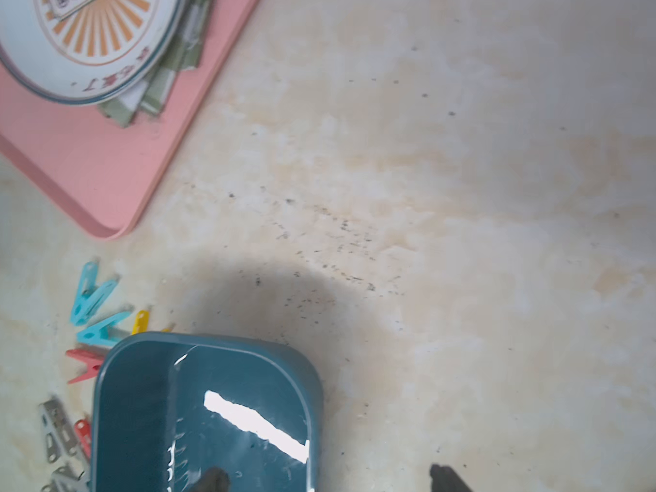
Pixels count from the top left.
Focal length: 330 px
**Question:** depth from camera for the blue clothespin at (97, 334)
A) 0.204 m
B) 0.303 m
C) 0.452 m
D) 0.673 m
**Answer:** B

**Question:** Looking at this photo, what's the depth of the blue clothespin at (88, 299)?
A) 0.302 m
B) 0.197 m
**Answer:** A

